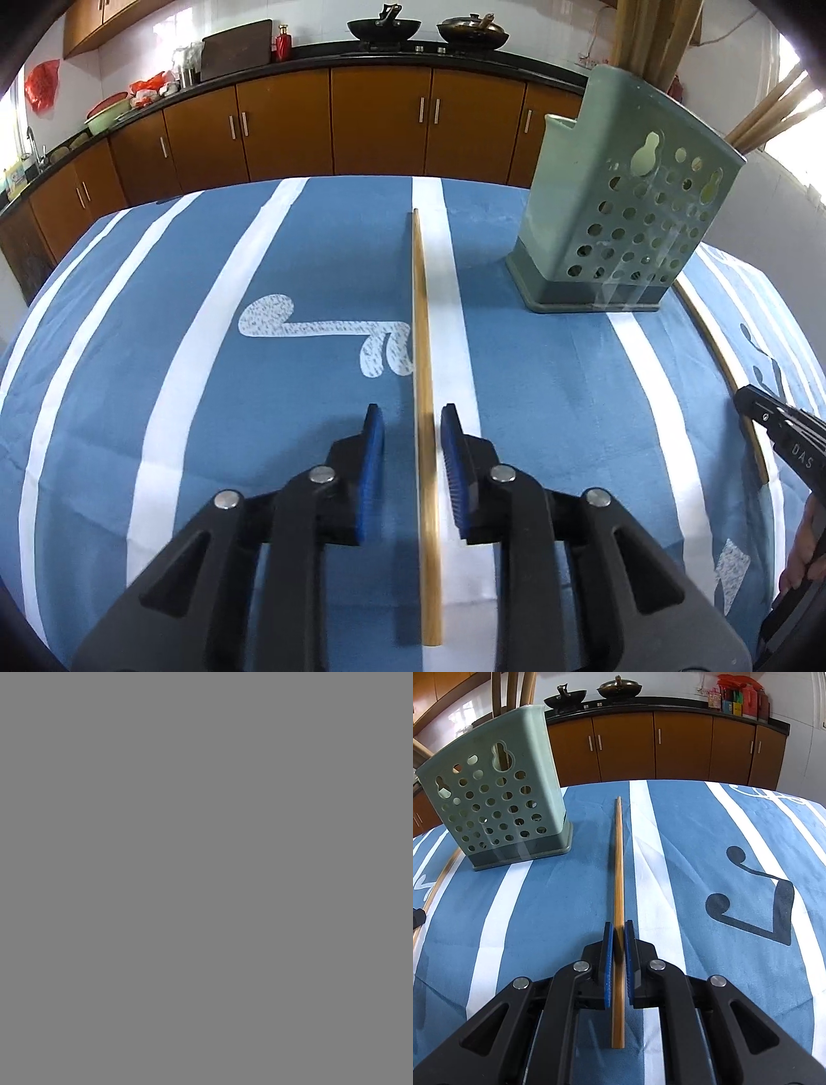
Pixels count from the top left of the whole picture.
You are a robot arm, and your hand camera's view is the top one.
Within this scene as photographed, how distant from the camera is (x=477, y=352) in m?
0.157

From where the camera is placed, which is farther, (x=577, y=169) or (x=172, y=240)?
(x=172, y=240)

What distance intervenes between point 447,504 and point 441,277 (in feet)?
0.430

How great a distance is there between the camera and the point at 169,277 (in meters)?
0.180

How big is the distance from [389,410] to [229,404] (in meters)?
0.075

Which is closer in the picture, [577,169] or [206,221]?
[577,169]

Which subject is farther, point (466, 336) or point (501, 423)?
point (466, 336)

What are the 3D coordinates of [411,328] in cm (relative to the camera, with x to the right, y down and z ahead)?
(-0.1, -0.5, 16.4)

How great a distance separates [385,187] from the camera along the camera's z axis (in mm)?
269

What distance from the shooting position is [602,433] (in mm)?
129

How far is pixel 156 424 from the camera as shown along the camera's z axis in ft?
0.374

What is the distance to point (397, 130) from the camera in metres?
1.049

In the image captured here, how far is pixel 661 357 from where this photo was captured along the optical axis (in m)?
0.162

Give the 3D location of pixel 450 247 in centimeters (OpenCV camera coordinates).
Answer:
(2.7, -6.3, 21.4)

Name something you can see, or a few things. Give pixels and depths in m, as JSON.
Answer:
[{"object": "long bamboo chopstick", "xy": [420, 321], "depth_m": 0.163}, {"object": "green perforated utensil holder", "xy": [618, 207], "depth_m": 0.124}]

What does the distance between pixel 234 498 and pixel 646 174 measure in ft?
0.656

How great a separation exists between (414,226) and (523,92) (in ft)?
3.951

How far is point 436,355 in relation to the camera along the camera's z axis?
0.505ft
